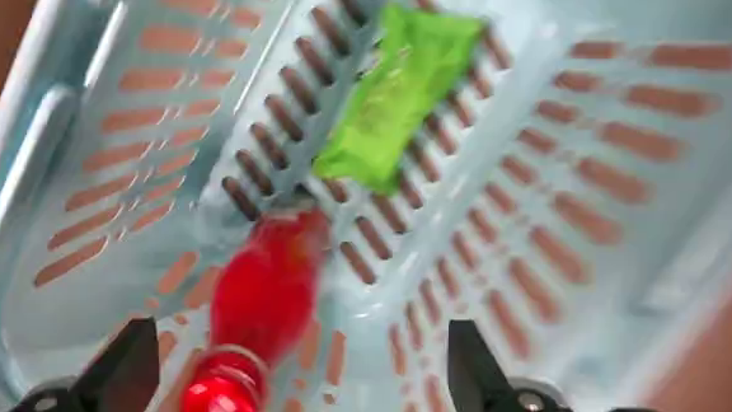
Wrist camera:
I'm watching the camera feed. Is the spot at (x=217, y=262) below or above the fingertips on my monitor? above
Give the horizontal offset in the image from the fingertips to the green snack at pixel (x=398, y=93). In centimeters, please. 4.6 centimeters right
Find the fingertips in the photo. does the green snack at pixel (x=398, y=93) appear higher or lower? higher
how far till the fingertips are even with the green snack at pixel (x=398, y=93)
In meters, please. 0.145 meters
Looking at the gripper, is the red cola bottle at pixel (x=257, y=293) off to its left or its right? left
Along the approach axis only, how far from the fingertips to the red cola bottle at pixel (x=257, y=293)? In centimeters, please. 5.6 centimeters
